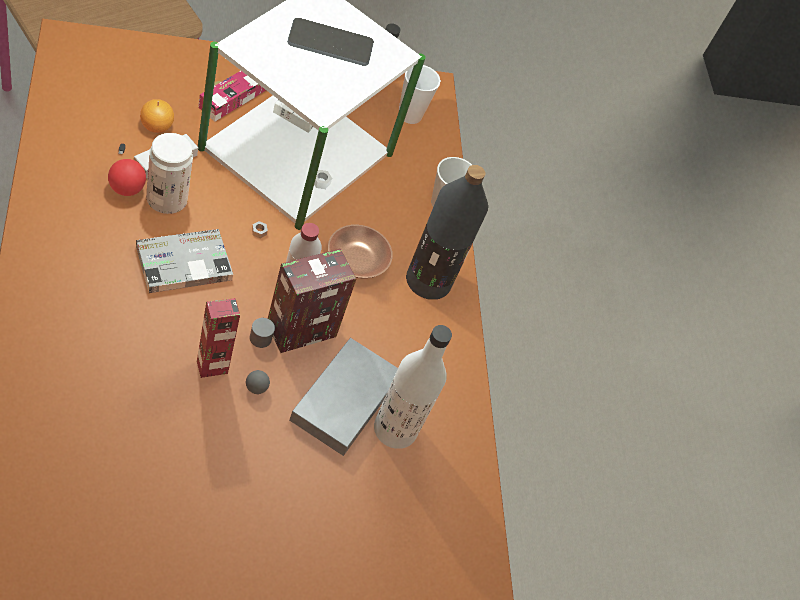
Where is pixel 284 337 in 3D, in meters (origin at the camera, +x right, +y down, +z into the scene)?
(-0.194, 0.063, 1.867)

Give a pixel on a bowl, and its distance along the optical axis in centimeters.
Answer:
(362,249), 206.9 centimeters

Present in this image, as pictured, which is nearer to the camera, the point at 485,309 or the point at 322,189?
the point at 322,189

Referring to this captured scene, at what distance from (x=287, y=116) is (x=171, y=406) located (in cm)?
67.3

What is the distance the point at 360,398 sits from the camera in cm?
185.4

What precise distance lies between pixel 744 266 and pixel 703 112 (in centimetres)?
67.8

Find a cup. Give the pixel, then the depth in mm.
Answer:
(421, 93), 2201 mm

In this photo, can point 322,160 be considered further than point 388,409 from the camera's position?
Yes

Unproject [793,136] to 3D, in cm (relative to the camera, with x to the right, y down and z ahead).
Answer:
(141.8, -58.9, 401.4)

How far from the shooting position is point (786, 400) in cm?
332.1

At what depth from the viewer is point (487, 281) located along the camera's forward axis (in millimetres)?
3312

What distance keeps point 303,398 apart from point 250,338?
15.4 centimetres

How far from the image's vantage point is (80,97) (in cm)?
212.2

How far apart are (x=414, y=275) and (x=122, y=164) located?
555mm

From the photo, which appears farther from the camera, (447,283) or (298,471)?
(447,283)

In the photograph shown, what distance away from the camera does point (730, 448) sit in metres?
3.175

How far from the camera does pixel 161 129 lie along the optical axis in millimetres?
2091

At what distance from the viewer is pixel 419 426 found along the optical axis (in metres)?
1.808

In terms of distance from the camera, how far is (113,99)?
2.139m
